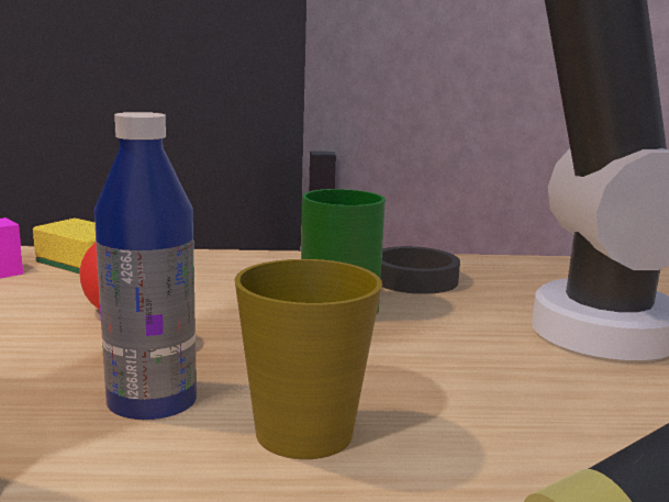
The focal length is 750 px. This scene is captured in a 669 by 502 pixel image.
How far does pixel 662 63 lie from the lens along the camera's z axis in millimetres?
2679

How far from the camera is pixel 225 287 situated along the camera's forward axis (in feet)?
2.44

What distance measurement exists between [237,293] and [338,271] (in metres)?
0.08

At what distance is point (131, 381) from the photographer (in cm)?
47.4

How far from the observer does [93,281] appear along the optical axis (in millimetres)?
624

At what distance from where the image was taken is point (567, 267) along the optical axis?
857 mm

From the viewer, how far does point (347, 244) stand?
64.4cm

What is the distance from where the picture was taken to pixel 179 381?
485 millimetres

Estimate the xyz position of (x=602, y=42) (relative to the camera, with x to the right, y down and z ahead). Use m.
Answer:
(0.195, -0.151, 0.553)

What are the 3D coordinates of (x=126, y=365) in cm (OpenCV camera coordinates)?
(-13.2, 7.3, 47.1)

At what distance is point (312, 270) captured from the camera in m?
0.48

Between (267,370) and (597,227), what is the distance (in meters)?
0.29

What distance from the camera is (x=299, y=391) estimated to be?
42.4cm

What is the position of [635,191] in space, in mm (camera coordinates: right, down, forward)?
(226, -44, 569)
